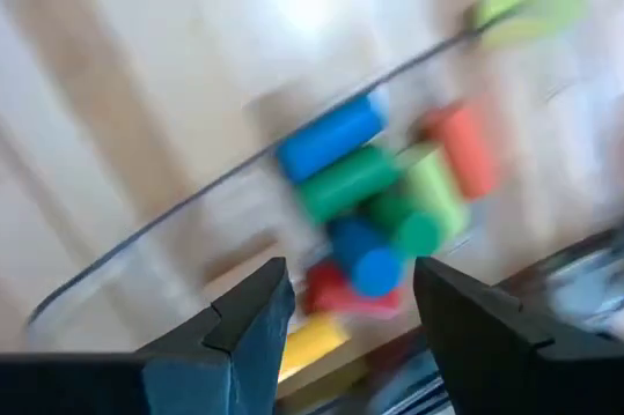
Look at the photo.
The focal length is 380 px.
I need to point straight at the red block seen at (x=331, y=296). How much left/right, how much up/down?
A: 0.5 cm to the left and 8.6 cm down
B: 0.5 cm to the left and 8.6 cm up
A
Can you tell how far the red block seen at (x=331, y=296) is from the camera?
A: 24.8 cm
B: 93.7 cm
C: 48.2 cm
A
